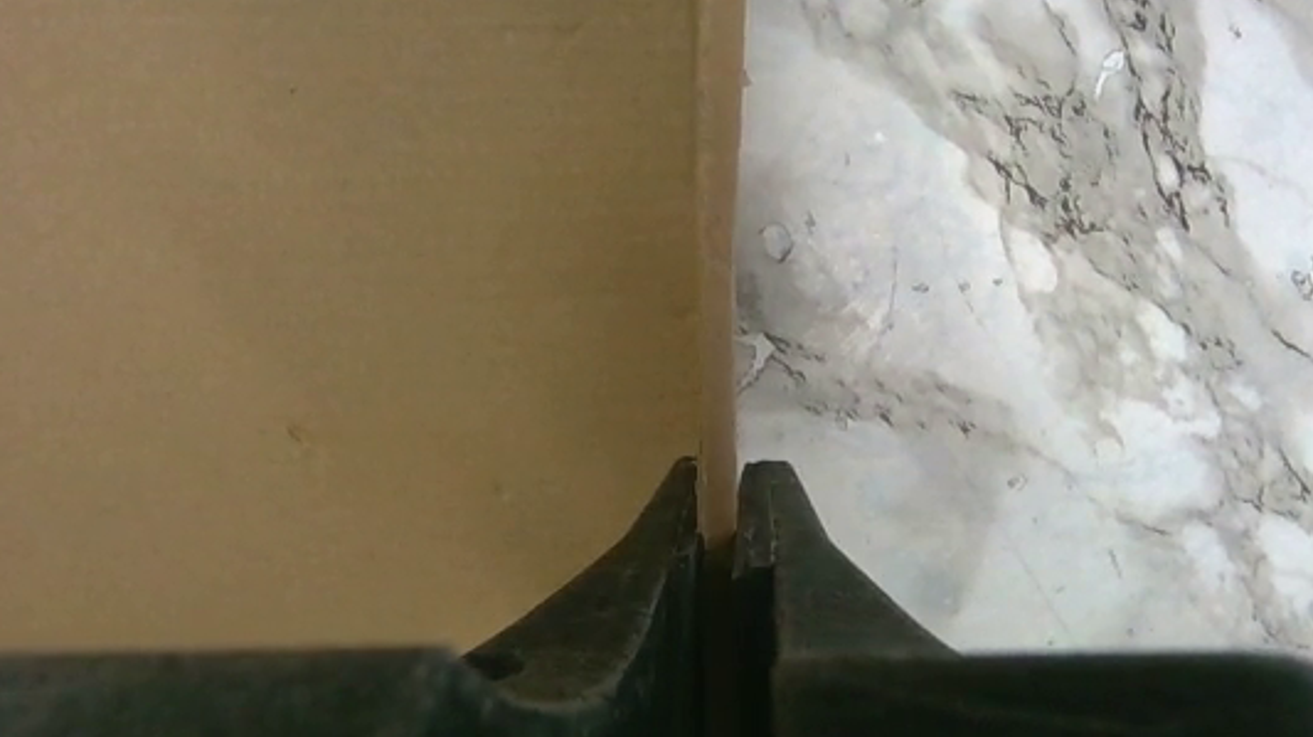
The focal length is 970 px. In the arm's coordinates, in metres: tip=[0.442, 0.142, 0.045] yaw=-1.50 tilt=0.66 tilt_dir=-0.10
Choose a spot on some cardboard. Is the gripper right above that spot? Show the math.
Cardboard: at (363, 50)
Going straight down, the gripper lands at: (717, 432)
Offset right in the image ≈ -0.054 m
Offset up in the image ≈ 0.064 m
Image right, in the arm's axes = (cos(yaw), sin(yaw)) = (cos(-1.50), sin(-1.50)) = (0.071, -0.997)
Image up, in the arm's axes = (-sin(yaw), cos(yaw)) = (0.997, 0.071)
Move = offset right × image right + offset up × image up = -0.054 × (0.071, -0.997) + 0.064 × (0.997, 0.071) = (0.060, 0.058) m
Goal = tip + move = (0.442, 0.142) + (0.060, 0.058) = (0.502, 0.200) m
Distance to move = √(0.060² + 0.058²) = 0.083 m
Lined up (within 0.02 m)? 0.083 ≥ 0.02, so no
